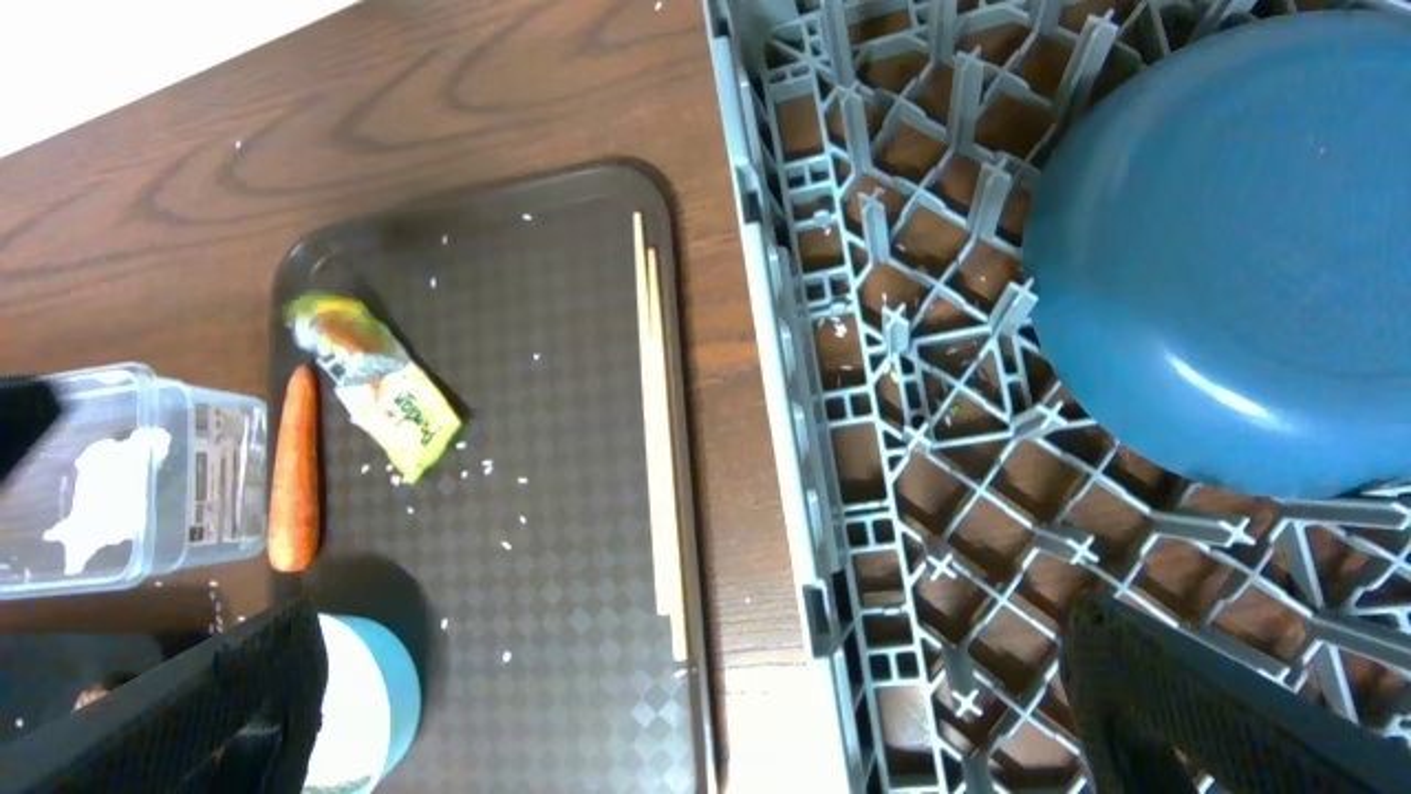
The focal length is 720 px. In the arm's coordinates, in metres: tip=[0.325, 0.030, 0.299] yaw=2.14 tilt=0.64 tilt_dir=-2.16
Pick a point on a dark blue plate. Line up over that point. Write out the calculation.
Dark blue plate: at (1235, 285)
Going straight down, the gripper lands at: (861, 545)
Offset right in the picture ≈ 0.144 m
Offset up in the picture ≈ 0.100 m
Picture right, in the arm's axes = (cos(yaw), sin(yaw)) = (cos(2.14), sin(2.14)) = (-0.539, 0.842)
Picture up, in the arm's axes = (-sin(yaw), cos(yaw)) = (-0.842, -0.539)
Move = offset right × picture right + offset up × picture up = 0.144 × (-0.539, 0.842) + 0.100 × (-0.842, -0.539) = (-0.162, 0.067) m
New position = tip + move = (0.325, 0.030) + (-0.162, 0.067) = (0.163, 0.097) m
Length of the move = √((-0.162)² + 0.067²) = 0.175 m
Lined up before the move (within 0.02 m)? 0.175 ≥ 0.02, so no
